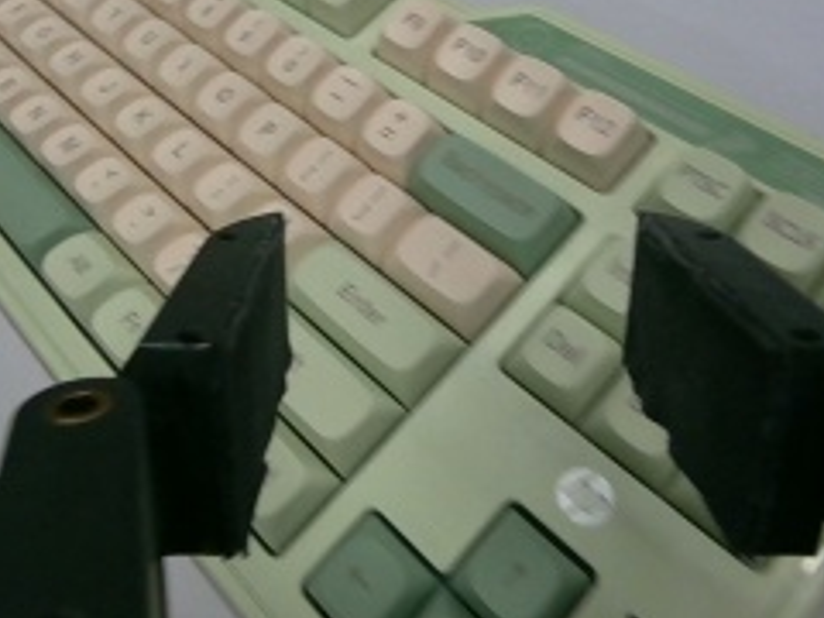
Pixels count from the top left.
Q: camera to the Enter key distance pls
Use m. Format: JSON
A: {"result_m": 0.167}
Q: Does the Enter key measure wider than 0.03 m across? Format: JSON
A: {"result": false}
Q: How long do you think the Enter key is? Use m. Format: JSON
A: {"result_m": 0.036}
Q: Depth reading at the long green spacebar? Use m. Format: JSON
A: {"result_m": 0.192}
